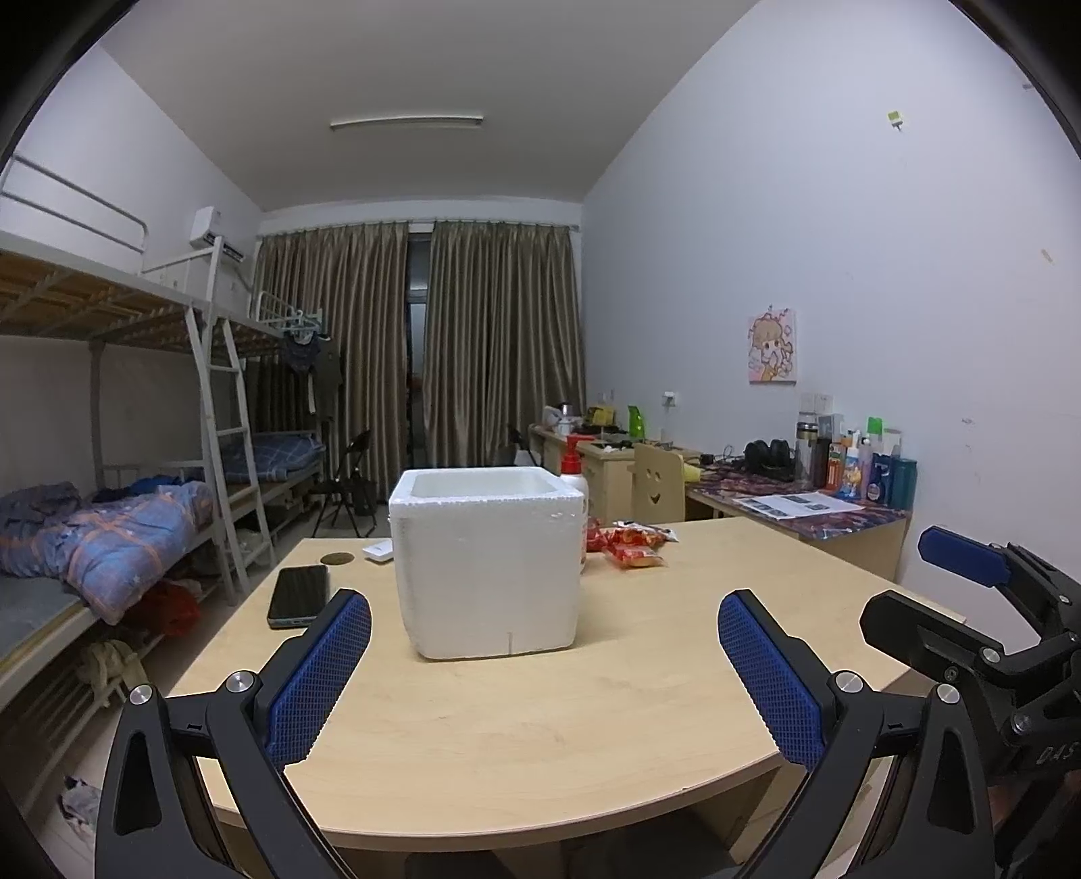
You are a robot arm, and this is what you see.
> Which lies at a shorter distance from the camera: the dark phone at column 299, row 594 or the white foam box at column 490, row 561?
The white foam box.
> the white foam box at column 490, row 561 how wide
168 millimeters.
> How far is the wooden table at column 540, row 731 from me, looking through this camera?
272 millimeters.
